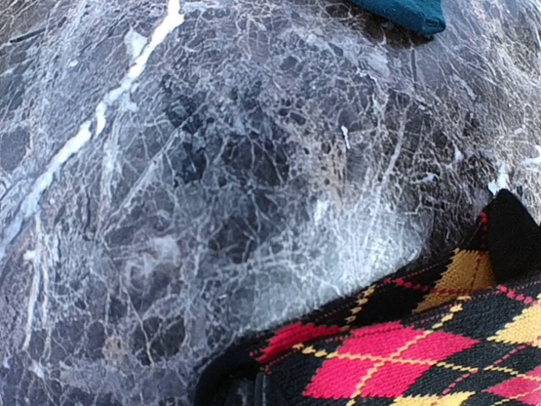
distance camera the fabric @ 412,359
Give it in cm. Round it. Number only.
9
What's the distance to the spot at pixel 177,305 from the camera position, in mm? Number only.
98
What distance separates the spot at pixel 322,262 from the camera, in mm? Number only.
109
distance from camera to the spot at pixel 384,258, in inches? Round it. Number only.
4
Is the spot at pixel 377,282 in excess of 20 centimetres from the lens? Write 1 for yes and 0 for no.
0
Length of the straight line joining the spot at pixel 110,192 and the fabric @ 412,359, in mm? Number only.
111
